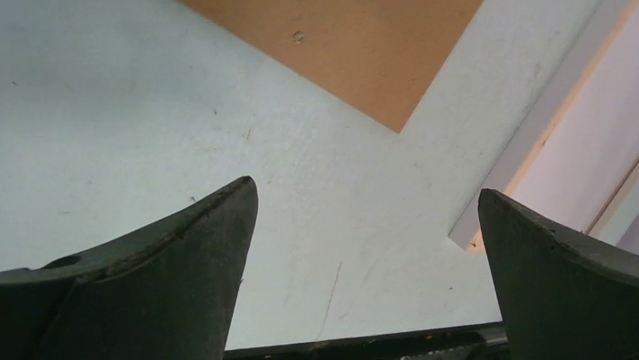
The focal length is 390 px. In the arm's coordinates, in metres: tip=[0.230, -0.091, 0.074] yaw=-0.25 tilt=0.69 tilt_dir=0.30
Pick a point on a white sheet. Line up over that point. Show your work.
White sheet: at (634, 88)
Spot straight below the gripper: (289, 131)
Error right in the picture ≈ 0.410 m
Error up in the picture ≈ -0.068 m (as if seen from straight overhead; perspective puts the point's pixel above the landing spot)
Picture right, in the arm's axes = (cos(yaw), sin(yaw)) = (cos(-0.25), sin(-0.25)) = (0.969, -0.247)
Picture up, in the arm's axes = (-sin(yaw), cos(yaw)) = (0.247, 0.969)
Move = error right × picture right + error up × picture up = 0.410 × (0.969, -0.247) + (-0.068) × (0.247, 0.969) = (0.380, -0.167) m
Target = tip + move = (0.230, -0.091) + (0.380, -0.167) = (0.610, -0.258) m
Distance to move = √(0.380² + (-0.167)²) = 0.415 m
Lined up to begin with (within 0.02 m)? 0.415 ≥ 0.02, so no
